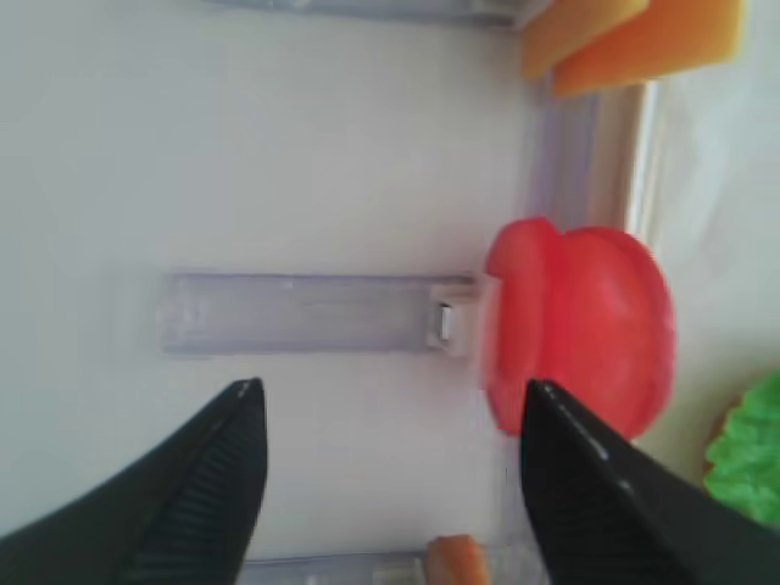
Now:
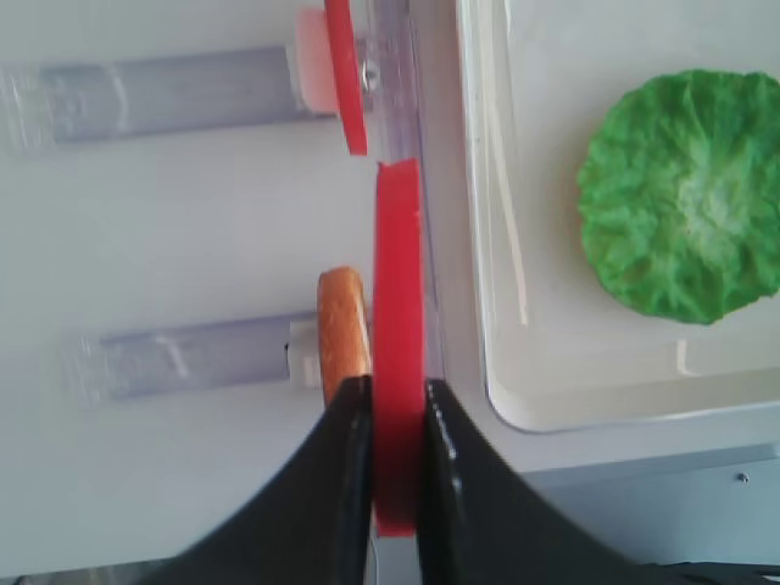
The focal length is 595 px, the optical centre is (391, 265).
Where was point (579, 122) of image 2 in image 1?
[703, 382]
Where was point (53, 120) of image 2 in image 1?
[158, 324]
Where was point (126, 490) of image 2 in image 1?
out of view
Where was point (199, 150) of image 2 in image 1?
[310, 370]
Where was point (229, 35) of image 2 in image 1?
[364, 259]
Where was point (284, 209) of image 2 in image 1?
[390, 439]
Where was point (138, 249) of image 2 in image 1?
hidden
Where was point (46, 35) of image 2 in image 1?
[169, 237]
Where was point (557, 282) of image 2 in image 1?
hidden
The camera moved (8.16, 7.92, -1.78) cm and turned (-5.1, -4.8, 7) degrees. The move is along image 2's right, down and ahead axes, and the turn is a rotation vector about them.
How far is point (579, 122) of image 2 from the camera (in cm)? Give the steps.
Match in image 1: (703, 382)
Lens distortion: small
Without the rotation = (703, 382) rotated by (5.1, 4.8, -7) degrees = (775, 289)
Shift in x = 775 - 579 = 196 px
Pixels from centre = 775 - 391 = 384 px
Depth = (focal length * move right - pixels from centre * move ahead) / shift = (595 * 8.16 - 384 * (-1.78)) / 196 = (4855.2 - (-683.52)) / 196 = 5538.72 / 196 = 28.3 cm
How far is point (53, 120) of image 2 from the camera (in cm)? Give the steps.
Match in image 1: (158, 324)
Lens distortion: small
Without the rotation = (158, 324) rotated by (5.1, 4.8, -7) degrees = (220, 294)
Shift in y = 294 - 120 = 174 px
Pixels from centre = 294 - 265 = 29 px
Depth = (focal length * move down - pixels from centre * move ahead) / shift = (595 * 7.92 - 29 * (-1.78)) / 174 = (4712.4 - (-51.62)) / 174 = 4764.02 / 174 = 27.4 cm
